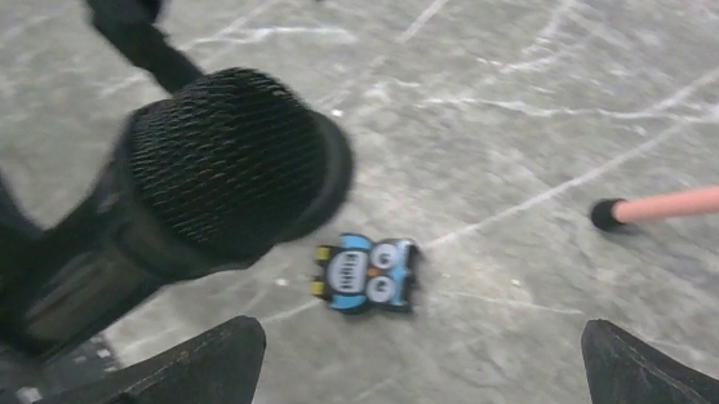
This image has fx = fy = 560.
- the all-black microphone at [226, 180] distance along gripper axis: 23 millimetres
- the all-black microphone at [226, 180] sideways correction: 47 millimetres to the left
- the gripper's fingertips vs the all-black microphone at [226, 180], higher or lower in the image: lower
